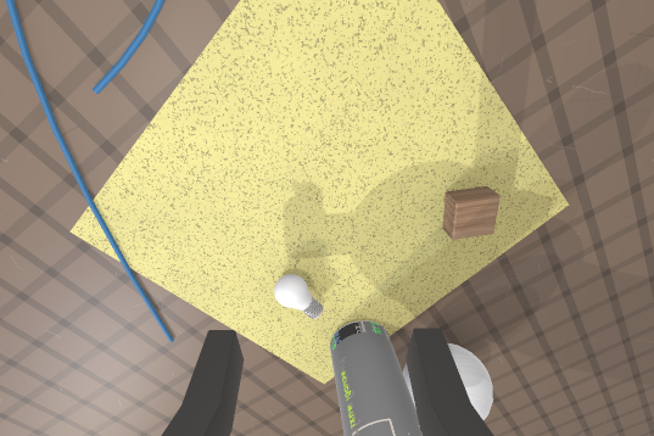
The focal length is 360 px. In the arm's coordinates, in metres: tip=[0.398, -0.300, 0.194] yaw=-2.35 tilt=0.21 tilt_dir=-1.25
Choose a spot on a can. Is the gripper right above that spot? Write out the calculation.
Can: pixel (381, 429)
Spot straight below the gripper: (303, 199)
Offset right in the picture ~ 0.038 m
Offset up in the picture ~ -0.111 m
Picture right, in the arm's axes = (cos(yaw), sin(yaw)) = (cos(-2.35), sin(-2.35)) = (-0.703, -0.711)
Picture up, in the arm's axes = (-sin(yaw), cos(yaw)) = (0.711, -0.703)
Move = offset right * picture right + offset up * picture up = 0.038 * (-0.703, -0.711) + (-0.111) * (0.711, -0.703) = (-0.106, 0.051) m
Target = tip + move = (0.398, -0.300) + (-0.106, 0.051) = (0.292, -0.249) m
Length of the move = sqrt((-0.106)**2 + 0.051**2) = 0.118 m
Lined up (within 0.02 m)? 0.118 >= 0.02, so no
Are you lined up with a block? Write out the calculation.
Block: pixel (470, 212)
Spot straight below the gripper: (303, 199)
Offset right in the picture ~ 0.112 m
Offset up in the picture ~ -0.008 m
Picture right, in the arm's axes = (cos(yaw), sin(yaw)) = (cos(-2.35), sin(-2.35)) = (-0.703, -0.711)
Picture up, in the arm's axes = (-sin(yaw), cos(yaw)) = (0.711, -0.703)
Move = offset right * picture right + offset up * picture up = 0.112 * (-0.703, -0.711) + (-0.008) * (0.711, -0.703) = (-0.084, -0.074) m
Target = tip + move = (0.398, -0.300) + (-0.084, -0.074) = (0.314, -0.374) m
Length of the move = sqrt((-0.084)**2 + (-0.074)**2) = 0.112 m
Lined up (within 0.02 m)? 0.112 >= 0.02, so no
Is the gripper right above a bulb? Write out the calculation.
Bulb: pixel (296, 295)
Spot straight below the gripper: (303, 199)
Offset right in the picture ~ -0.009 m
Offset up in the picture ~ -0.064 m
Picture right, in the arm's axes = (cos(yaw), sin(yaw)) = (cos(-2.35), sin(-2.35)) = (-0.703, -0.711)
Picture up, in the arm's axes = (-sin(yaw), cos(yaw)) = (0.711, -0.703)
Move = offset right * picture right + offset up * picture up = -0.009 * (-0.703, -0.711) + (-0.064) * (0.711, -0.703) = (-0.039, 0.051) m
Target = tip + move = (0.398, -0.300) + (-0.039, 0.051) = (0.359, -0.249) m
Length of the move = sqrt((-0.039)**2 + 0.051**2) = 0.064 m
Lined up (within 0.02 m)? 0.064 >= 0.02, so no
